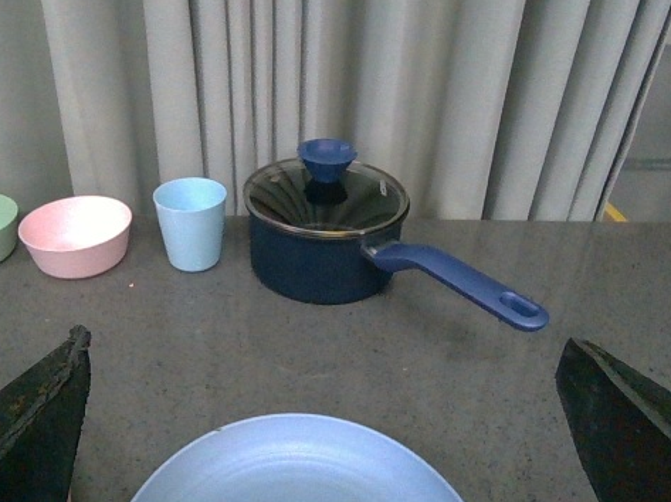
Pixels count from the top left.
- Teleop check: in the wrist view, should I jog up or down to line up with the blue plate at (301, 495), and how far, in cm?
- down 27.0cm
- For this image, determine the depth of the blue plate at (301, 495). Use cm.
- 37.2cm
